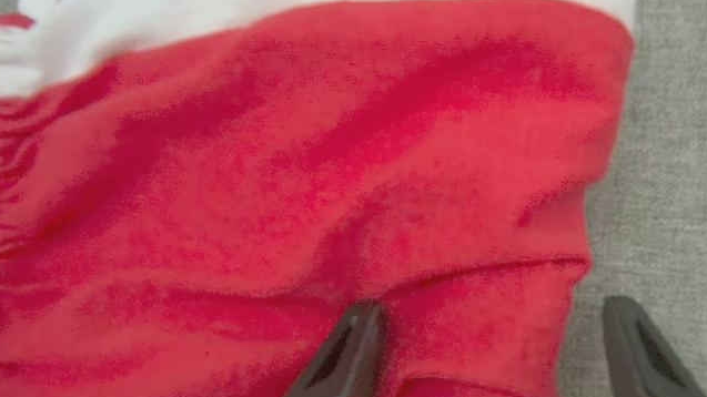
**From the camera's viewpoint, is the spot at (73, 60) closer in than the spot at (591, 344)? Return a boolean.**
false

**Between the spot at (694, 362) and the spot at (16, 386), which is at greater depth?**
I think the spot at (16, 386).

**What depth does the camera see the spot at (426, 364) at in centimetres? Round it.**
I'd say 10 cm.

**Estimate how far from the lens the spot at (583, 185) is. (in centimetres) Round it.**
Somewhere near 10 cm.

**Estimate the real-world distance between the spot at (694, 362) and the spot at (426, 364). (in centimetres) Round it.**
Straight line: 5 cm.

